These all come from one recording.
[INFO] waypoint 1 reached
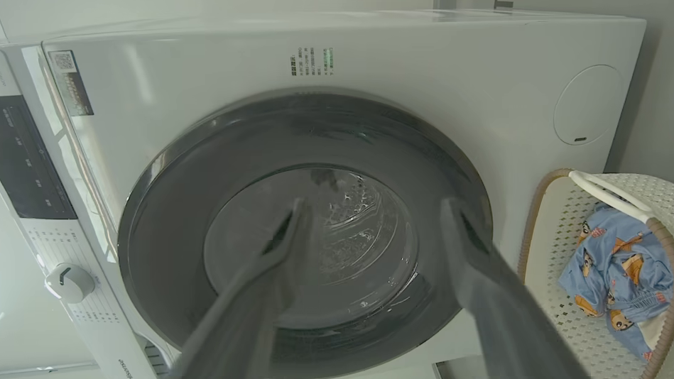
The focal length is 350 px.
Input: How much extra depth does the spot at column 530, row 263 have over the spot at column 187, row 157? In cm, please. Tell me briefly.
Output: 16.4 centimetres farther.
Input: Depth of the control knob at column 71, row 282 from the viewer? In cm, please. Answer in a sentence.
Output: It's roughly 45.5 centimetres from the lens.
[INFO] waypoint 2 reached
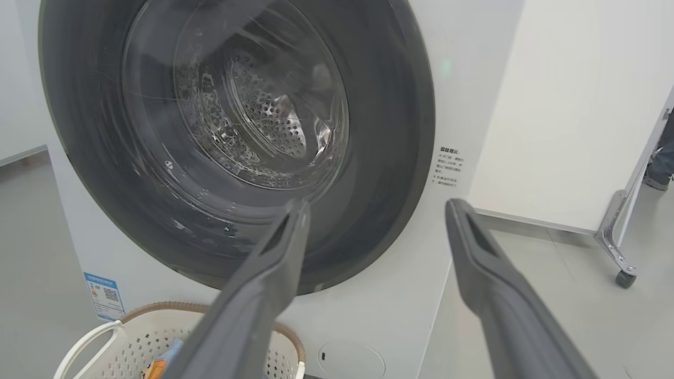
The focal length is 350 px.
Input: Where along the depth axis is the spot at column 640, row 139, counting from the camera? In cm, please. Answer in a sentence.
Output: It's 89.0 centimetres away.
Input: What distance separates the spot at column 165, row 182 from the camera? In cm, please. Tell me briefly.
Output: Around 48.3 centimetres.
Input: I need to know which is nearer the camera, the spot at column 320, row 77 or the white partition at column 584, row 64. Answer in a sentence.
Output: Pretty sure it's the spot at column 320, row 77.
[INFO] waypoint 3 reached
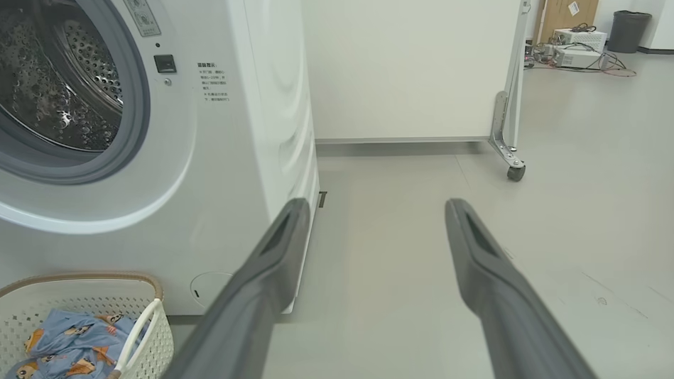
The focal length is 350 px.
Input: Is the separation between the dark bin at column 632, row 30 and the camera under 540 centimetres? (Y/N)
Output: Y
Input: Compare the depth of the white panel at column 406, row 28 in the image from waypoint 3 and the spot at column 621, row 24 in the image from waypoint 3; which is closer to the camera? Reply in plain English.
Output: The white panel at column 406, row 28 in the image from waypoint 3, it seems.
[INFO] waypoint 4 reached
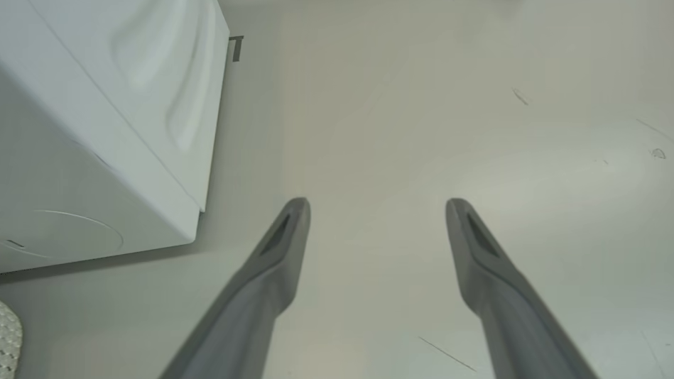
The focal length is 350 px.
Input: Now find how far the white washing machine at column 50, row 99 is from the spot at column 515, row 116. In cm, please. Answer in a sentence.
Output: My estimate is 51.8 centimetres.
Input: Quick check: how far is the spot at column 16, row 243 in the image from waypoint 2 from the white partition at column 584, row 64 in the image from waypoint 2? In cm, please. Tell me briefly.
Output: Straight line: 148.2 centimetres.
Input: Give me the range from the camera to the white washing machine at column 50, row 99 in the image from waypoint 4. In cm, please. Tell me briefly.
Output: Approximately 23.4 centimetres.
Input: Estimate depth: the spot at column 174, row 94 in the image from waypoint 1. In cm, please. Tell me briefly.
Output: 36.9 centimetres from the camera.
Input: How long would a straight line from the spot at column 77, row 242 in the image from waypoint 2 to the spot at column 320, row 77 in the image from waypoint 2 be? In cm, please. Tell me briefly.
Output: roughly 48.1 centimetres
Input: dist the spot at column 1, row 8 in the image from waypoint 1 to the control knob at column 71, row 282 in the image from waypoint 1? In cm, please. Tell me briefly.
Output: Somewhere around 82.5 centimetres.
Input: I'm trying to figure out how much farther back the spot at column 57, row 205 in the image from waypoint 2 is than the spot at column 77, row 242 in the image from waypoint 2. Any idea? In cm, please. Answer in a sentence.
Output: The gap is 45.5 centimetres.
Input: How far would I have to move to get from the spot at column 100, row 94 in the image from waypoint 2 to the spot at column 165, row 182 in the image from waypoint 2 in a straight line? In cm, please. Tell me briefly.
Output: Looks like 12.7 centimetres.
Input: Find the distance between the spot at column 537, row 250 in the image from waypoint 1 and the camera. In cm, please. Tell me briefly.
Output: Roughly 50.9 centimetres from the viewpoint.
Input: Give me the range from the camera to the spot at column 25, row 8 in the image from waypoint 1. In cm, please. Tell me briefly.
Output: Maybe 86.7 centimetres.
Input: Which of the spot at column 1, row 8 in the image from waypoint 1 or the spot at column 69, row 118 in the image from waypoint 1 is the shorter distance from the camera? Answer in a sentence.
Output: It looks like the spot at column 69, row 118 in the image from waypoint 1 is nearer.
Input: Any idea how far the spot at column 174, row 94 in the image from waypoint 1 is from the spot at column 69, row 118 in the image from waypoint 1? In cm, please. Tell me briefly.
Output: About 10.7 centimetres.
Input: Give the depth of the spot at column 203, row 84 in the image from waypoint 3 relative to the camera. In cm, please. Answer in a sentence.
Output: The spot at column 203, row 84 in the image from waypoint 3 sits about 42.3 centimetres away.
